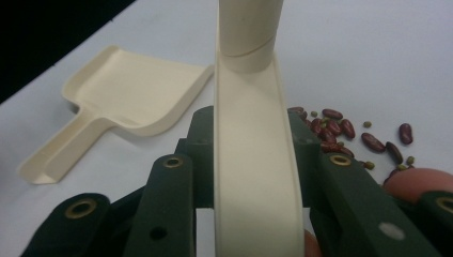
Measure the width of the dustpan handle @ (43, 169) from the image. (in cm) 3.1 centimetres
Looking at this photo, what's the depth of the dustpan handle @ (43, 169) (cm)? 20.1 centimetres
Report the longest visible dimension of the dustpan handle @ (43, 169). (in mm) 82 millimetres
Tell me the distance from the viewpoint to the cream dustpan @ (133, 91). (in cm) 26.3 centimetres
